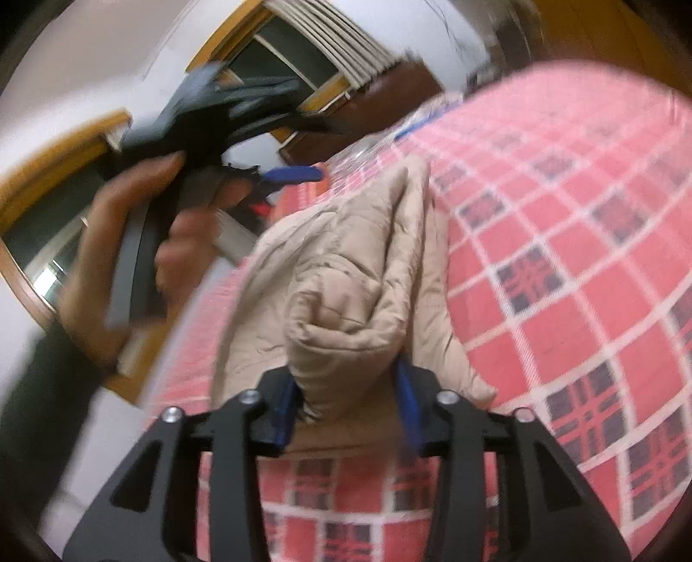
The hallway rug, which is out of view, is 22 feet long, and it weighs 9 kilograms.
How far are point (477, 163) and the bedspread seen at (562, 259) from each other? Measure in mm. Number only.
227
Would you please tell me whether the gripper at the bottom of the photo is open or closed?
open, jaws apart
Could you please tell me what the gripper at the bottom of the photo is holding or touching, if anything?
beige padded fabric
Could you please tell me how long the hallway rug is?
22 feet
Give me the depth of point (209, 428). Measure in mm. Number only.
64
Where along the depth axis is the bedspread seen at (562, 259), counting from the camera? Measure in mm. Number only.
149
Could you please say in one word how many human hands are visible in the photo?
one
